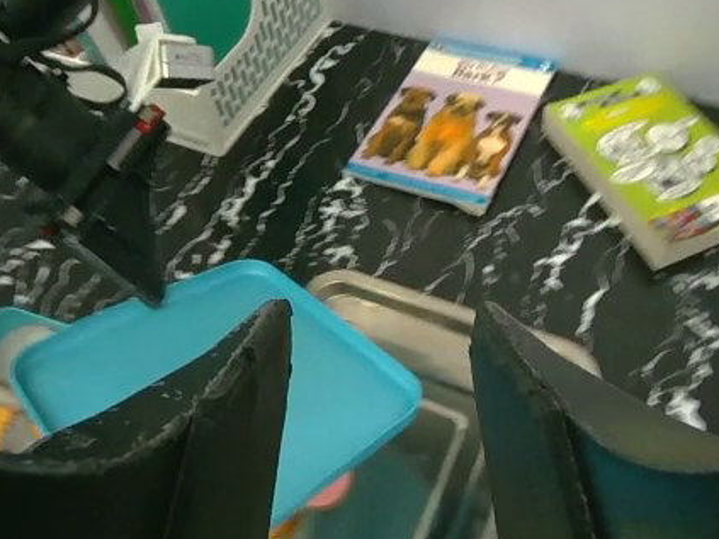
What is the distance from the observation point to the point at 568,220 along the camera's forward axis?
0.611m

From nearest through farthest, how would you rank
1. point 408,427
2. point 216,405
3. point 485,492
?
point 216,405 → point 485,492 → point 408,427

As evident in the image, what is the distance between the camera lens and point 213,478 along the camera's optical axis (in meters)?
0.090

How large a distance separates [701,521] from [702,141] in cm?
64.7

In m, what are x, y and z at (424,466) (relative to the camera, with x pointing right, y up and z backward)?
(0.048, -0.146, -0.503)

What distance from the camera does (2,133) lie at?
37.2 centimetres

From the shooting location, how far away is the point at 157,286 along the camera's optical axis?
44.9 cm

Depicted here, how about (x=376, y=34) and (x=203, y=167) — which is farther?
(x=376, y=34)

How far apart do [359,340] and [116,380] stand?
148 mm

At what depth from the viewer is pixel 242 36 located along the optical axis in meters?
0.684

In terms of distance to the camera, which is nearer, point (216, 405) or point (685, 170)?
point (216, 405)

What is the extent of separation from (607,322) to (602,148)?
0.572 ft

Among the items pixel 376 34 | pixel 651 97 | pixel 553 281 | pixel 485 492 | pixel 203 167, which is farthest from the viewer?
pixel 376 34

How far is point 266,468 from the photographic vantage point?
0.128 meters

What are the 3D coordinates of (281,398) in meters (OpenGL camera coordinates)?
(-0.017, -0.028, -0.147)

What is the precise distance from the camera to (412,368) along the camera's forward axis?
54.9 centimetres

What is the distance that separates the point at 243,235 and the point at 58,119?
27.9 centimetres

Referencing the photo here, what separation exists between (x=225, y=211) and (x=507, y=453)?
0.596 m

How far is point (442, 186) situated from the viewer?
0.639 metres

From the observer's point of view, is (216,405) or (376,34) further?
(376,34)

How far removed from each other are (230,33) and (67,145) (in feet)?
1.072

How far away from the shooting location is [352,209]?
651 millimetres

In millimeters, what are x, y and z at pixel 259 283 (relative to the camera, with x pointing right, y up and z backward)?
(-72, -9, -488)
